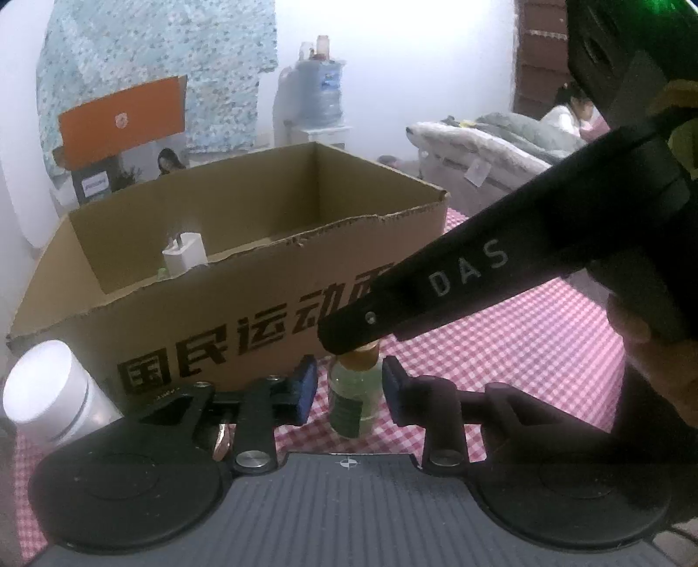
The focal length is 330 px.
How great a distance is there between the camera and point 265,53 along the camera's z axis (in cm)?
146.3

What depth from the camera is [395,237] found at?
22.2 centimetres

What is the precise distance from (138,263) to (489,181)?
2.262 ft

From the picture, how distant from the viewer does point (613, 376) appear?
0.219 meters

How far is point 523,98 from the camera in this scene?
250.0cm

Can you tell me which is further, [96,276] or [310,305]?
[96,276]

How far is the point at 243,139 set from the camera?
5.557 feet

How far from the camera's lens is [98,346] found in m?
0.139

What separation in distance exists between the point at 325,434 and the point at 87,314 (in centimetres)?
16.2

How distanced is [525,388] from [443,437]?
0.636ft

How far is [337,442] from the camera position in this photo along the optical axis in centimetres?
19.6

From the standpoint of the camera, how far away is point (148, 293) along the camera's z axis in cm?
14.4

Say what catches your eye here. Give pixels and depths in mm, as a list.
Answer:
- seated person (562, 116): 1402 mm
- orange carton (122, 117): 773 mm
- blue jug (320, 93): 1570 mm
- blue-green patterned cloth (152, 65): 1172 mm

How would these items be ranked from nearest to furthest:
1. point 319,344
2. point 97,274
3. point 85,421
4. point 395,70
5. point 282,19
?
point 85,421
point 319,344
point 97,274
point 282,19
point 395,70

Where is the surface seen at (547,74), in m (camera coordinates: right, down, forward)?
(1.819, -1.977, 2.152)

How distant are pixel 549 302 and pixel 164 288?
0.347 m

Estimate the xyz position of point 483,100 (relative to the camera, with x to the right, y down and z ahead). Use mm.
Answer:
(1189, -1685, 2437)

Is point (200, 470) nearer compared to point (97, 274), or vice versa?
point (200, 470)
